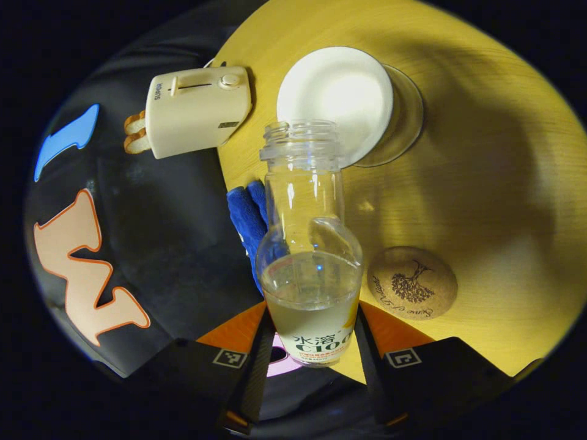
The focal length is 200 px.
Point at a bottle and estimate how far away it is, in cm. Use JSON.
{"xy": [308, 255], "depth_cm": 8.7}
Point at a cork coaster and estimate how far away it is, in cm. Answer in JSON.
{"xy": [411, 280], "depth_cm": 15.1}
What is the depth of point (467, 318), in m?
0.115
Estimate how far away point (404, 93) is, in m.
0.093
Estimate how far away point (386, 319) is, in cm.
10.2
